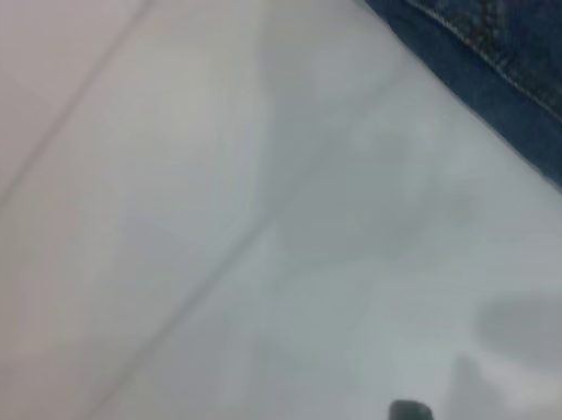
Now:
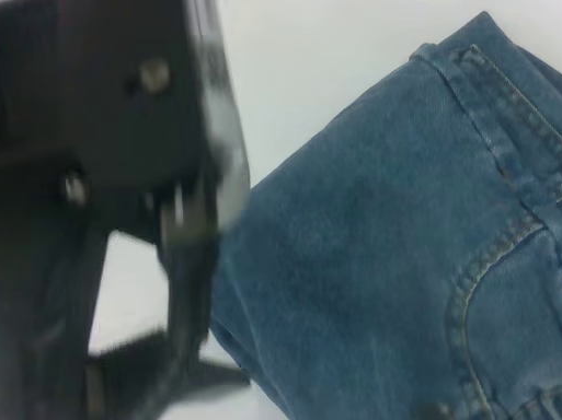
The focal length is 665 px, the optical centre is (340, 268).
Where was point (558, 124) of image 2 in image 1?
out of view
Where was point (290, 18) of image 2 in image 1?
out of view
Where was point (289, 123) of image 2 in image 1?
out of view
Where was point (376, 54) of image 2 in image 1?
out of view
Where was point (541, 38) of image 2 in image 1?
out of view
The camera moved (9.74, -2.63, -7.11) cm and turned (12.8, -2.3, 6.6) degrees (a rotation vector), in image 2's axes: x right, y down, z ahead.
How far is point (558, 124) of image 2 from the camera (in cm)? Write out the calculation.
Match in image 1: out of view, so can't triangulate
Depth by eye ~ 36.9 cm
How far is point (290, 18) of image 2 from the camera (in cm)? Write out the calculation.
Match in image 1: out of view, so can't triangulate
Depth by eye ~ 47.1 cm
